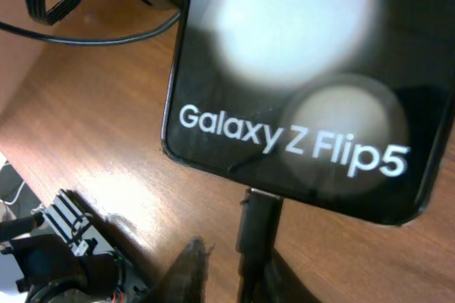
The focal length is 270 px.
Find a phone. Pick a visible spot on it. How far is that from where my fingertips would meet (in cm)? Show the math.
Where the fingertips would meet: at (232, 251), depth ≈ 9.5 cm
Phone: at (316, 82), depth ≈ 7.0 cm
Ahead = object depth − fingertip depth = 7.0 − 9.5 = -2.5 cm
Right of the fingertips ≈ 2.2 cm
Down from the fingertips ≈ -5.2 cm
Straight-line distance = √(ahead² + right² + down²) = √((-2.5)² + 2.2² + (-5.2)²) = 6.2 cm
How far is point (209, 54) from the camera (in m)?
0.08
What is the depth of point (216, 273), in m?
0.37
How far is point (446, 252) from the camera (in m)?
0.28
